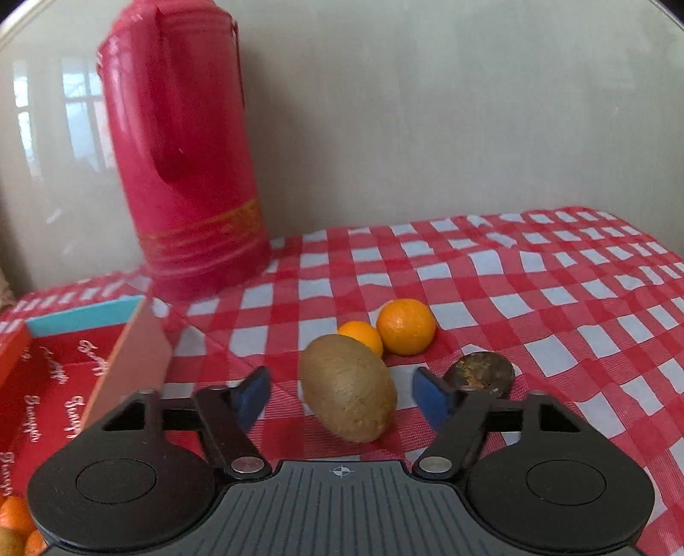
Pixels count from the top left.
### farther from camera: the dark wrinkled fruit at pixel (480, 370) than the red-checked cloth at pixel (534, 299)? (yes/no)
No.

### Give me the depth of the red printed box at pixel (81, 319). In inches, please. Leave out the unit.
8.1

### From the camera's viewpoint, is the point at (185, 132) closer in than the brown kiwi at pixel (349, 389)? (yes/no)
No.

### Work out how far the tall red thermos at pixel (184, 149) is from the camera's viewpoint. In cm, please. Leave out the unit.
22.7

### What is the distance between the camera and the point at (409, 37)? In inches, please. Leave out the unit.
11.9

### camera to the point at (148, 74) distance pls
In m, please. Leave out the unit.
0.173

